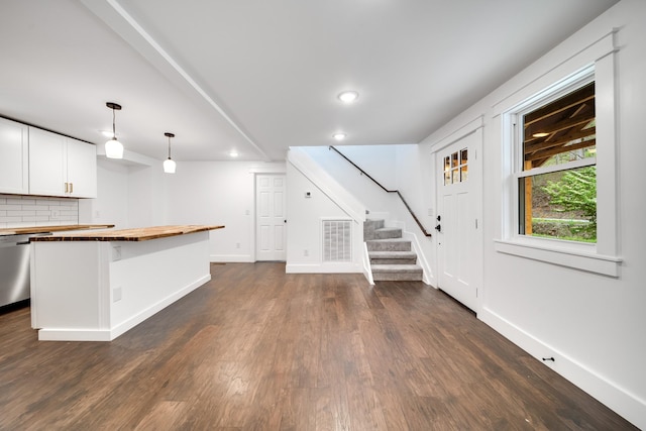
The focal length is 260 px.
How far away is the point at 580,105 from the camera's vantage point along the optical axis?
1.85 m

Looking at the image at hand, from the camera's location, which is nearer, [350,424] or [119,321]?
[350,424]

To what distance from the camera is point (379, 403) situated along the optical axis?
1.54 metres

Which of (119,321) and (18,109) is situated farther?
(18,109)

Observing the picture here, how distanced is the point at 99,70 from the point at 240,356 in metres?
2.58

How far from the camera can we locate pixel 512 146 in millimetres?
2389

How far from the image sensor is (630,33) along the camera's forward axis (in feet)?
4.68

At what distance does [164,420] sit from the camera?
1406mm

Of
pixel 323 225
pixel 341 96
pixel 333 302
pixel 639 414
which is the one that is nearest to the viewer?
pixel 639 414

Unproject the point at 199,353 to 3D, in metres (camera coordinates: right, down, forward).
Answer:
(-0.99, 1.10, 2.07)

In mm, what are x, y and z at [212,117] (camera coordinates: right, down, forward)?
(-1294, -1146, 3045)

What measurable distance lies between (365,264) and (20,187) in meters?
4.99

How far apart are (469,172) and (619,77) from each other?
1499 millimetres

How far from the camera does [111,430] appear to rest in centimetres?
134

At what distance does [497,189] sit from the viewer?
246cm

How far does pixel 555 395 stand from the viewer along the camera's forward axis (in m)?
1.60

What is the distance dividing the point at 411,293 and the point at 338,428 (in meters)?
2.49

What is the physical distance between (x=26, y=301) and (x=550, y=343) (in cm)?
565

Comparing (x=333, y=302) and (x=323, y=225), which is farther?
(x=323, y=225)

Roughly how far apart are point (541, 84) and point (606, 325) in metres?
1.70

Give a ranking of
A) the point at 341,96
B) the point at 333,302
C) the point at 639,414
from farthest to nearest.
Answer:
the point at 333,302 > the point at 341,96 > the point at 639,414

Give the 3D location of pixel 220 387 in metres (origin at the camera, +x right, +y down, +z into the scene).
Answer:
(-0.66, 1.11, 1.68)

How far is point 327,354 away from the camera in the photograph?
206 cm
